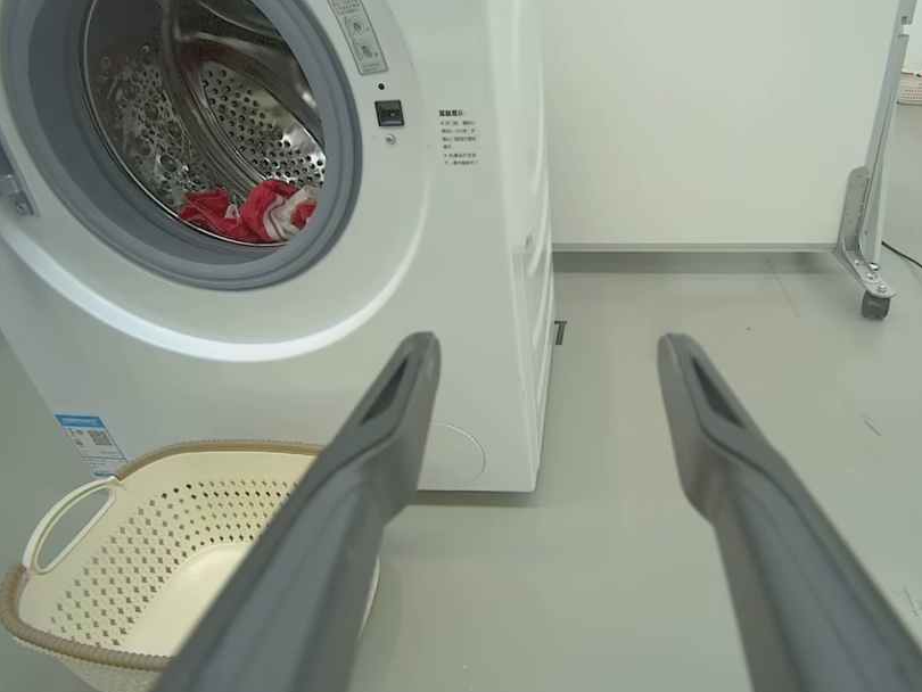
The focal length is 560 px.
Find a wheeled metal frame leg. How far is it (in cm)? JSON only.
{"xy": [858, 189], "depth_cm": 98.5}
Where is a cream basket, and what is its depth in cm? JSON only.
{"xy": [104, 608], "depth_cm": 49.6}
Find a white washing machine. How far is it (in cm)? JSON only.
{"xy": [170, 50], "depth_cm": 73.3}
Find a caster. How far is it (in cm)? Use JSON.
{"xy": [873, 303], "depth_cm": 94.3}
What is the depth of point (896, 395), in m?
0.790
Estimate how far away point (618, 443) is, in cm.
72.7
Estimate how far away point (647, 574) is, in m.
0.565
